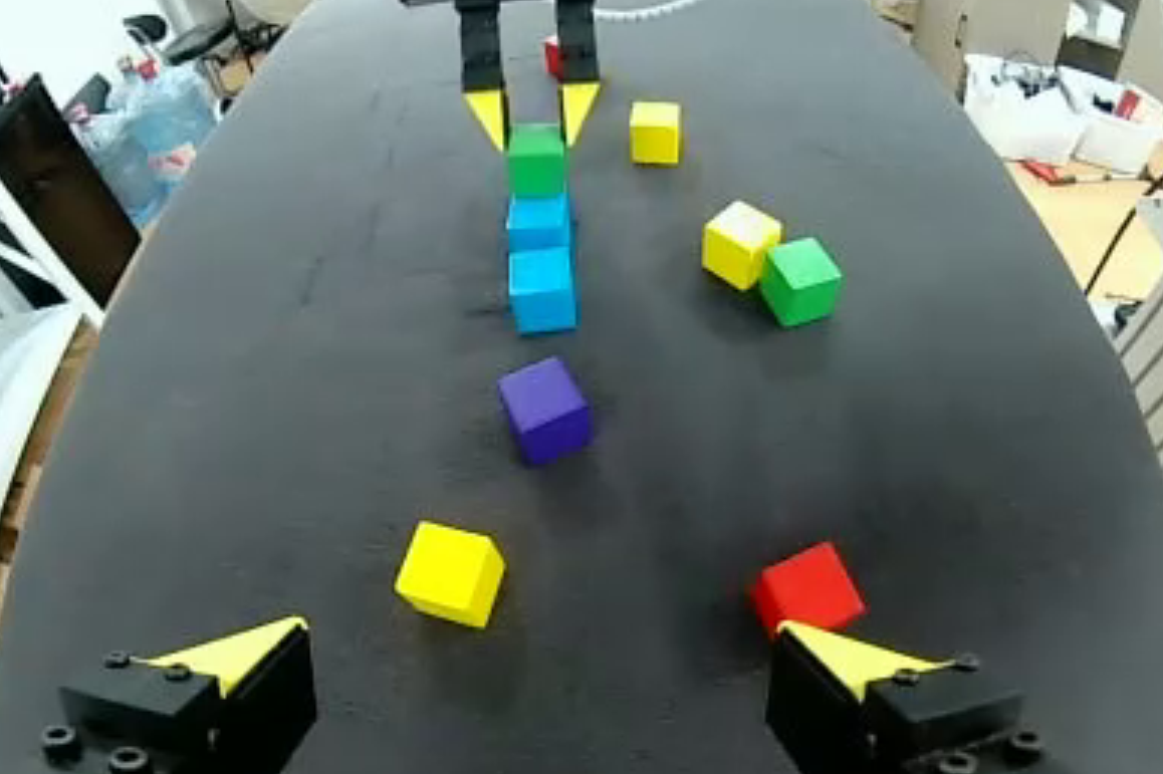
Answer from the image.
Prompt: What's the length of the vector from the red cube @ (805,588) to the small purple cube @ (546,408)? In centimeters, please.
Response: That's roughly 12.7 cm.

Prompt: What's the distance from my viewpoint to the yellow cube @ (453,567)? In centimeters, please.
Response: The camera is 23.1 cm from the yellow cube @ (453,567).

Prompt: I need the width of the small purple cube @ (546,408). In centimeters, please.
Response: Best guess: 3.1 cm.

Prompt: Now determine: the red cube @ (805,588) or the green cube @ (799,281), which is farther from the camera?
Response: It's the green cube.

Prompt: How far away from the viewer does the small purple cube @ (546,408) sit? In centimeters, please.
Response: Depth: 26.5 cm.

